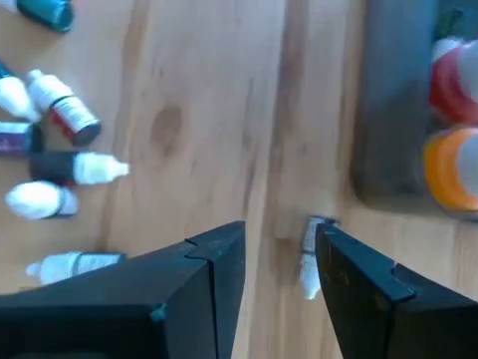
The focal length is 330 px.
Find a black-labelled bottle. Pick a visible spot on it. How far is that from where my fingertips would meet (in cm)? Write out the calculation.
Where the fingertips would meet: at (284, 236), depth ≈ 10.9 cm
Black-labelled bottle: at (54, 98), depth ≈ 17.5 cm
Ahead = object depth − fingertip depth = 17.5 − 10.9 = 6.6 cm
Right of the fingertips ≈ -11.9 cm
Down from the fingertips ≈ -6.4 cm
Total distance = √(ahead² + right² + down²) = √(6.6² + (-11.9)² + (-6.4)²) = 15.0 cm
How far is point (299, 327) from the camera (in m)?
0.197
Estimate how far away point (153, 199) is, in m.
0.193
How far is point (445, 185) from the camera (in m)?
0.132
